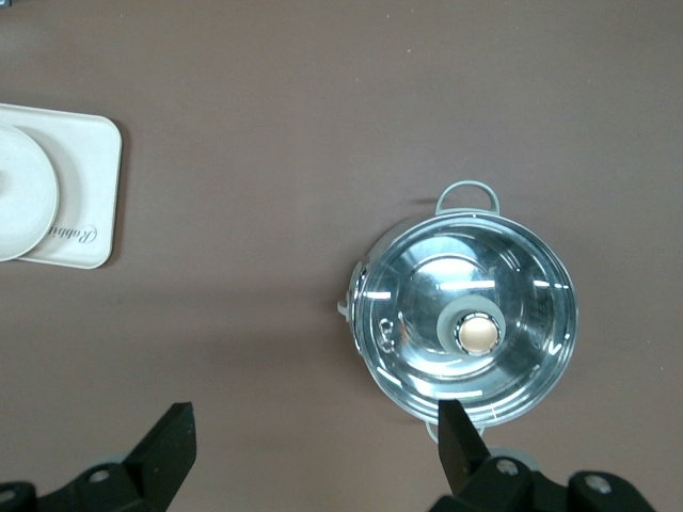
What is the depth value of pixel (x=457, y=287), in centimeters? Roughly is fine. Around 56 centimeters.
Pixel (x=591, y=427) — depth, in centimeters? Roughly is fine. The depth is 60 centimeters.
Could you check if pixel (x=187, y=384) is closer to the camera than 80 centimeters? Yep.
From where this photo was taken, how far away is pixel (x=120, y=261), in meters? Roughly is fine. I'd estimate 0.61 meters.
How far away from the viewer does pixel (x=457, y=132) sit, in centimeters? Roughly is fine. Somewhere near 58 centimeters.
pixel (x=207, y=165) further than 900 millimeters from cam Nope.
